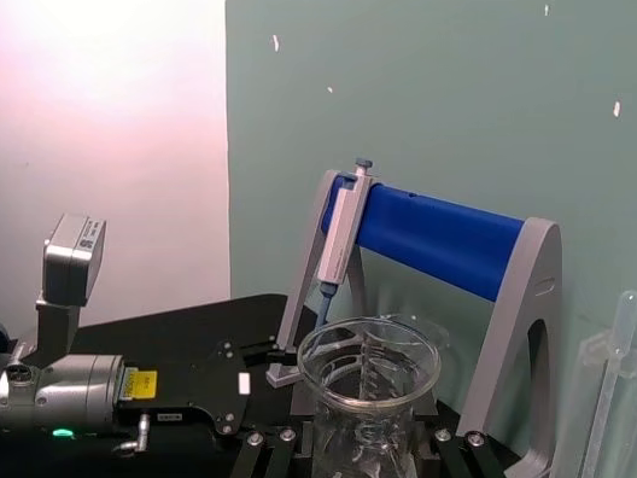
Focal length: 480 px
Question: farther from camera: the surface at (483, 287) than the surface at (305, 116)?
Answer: no

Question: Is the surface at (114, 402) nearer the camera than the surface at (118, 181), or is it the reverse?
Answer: the surface at (114, 402)

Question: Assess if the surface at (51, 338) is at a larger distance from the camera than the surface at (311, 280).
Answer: no

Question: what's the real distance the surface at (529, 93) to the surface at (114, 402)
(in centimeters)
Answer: 44.2 cm

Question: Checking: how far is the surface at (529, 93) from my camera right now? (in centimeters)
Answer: 44.3 cm

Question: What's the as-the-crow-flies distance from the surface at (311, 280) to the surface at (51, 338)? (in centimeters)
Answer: 32.7 cm

